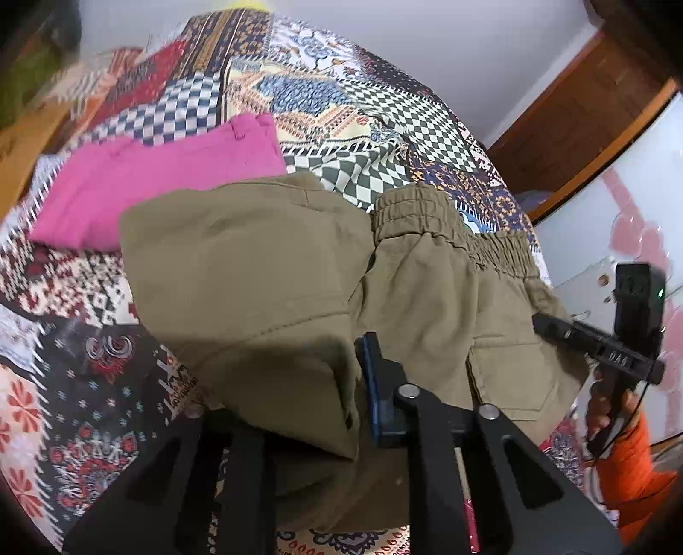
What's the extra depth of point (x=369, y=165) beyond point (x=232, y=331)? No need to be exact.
About 16 centimetres.
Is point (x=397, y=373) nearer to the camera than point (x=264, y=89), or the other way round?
Point (x=397, y=373).
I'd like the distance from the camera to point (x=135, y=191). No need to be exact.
About 16 centimetres.
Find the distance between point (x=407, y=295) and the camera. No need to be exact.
About 15 centimetres.
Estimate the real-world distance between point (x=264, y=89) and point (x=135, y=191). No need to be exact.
About 21 centimetres.
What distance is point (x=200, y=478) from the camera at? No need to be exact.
About 5 centimetres.
